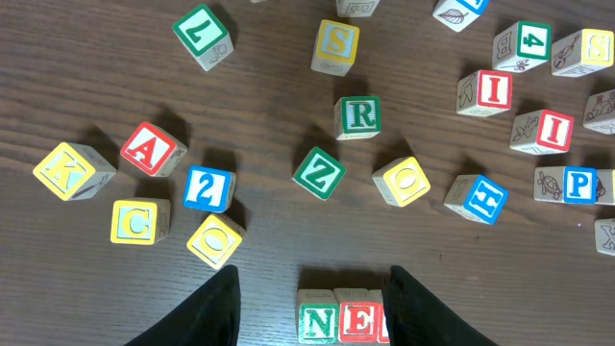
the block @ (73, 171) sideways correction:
162 mm to the left
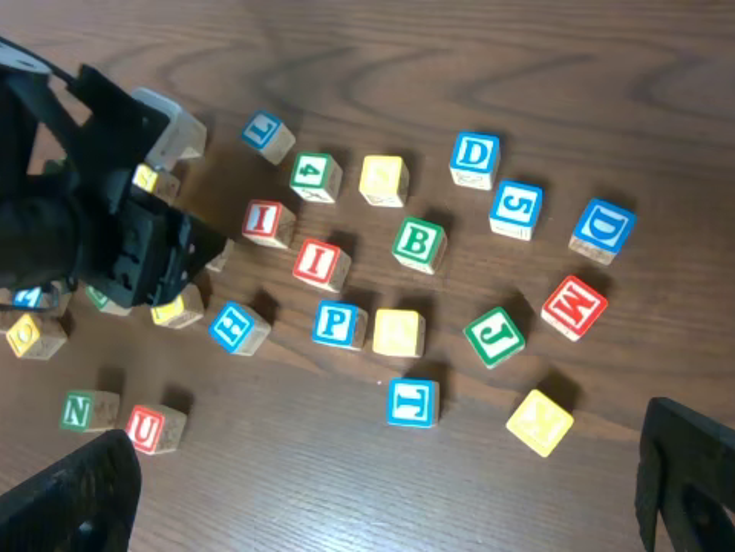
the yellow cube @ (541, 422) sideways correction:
104 mm to the right
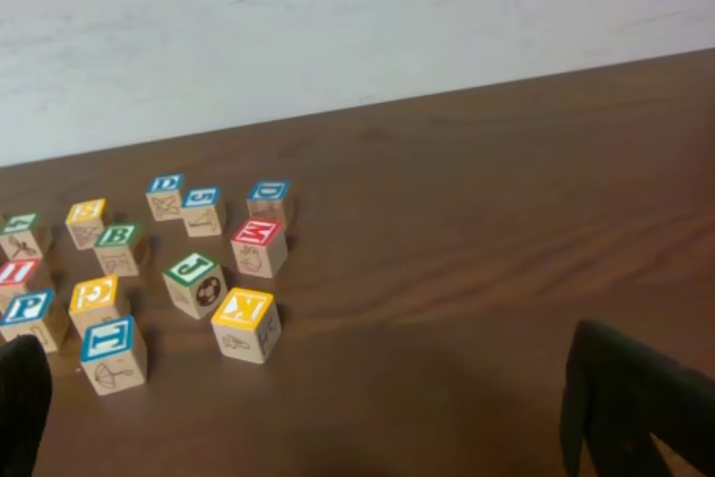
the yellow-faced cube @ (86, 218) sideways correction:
179 mm to the left
